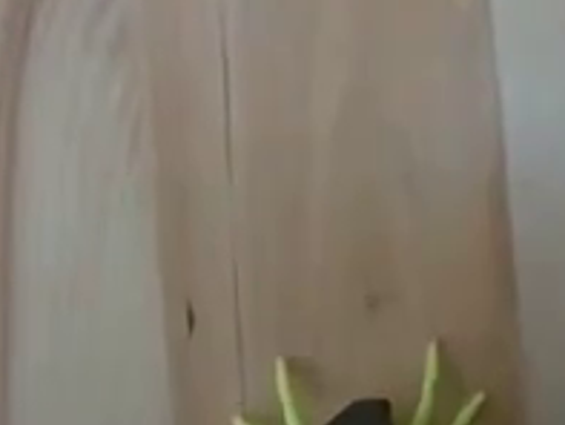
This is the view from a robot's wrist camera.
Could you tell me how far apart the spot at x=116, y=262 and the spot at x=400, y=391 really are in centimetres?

3.8

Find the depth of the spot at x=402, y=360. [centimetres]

11.1

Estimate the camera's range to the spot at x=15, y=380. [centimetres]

11.7

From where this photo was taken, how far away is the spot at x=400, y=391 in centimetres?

11.1

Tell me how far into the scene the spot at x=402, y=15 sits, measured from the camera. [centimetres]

11.3

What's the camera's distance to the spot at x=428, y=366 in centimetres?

11.0

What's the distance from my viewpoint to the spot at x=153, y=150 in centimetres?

11.6

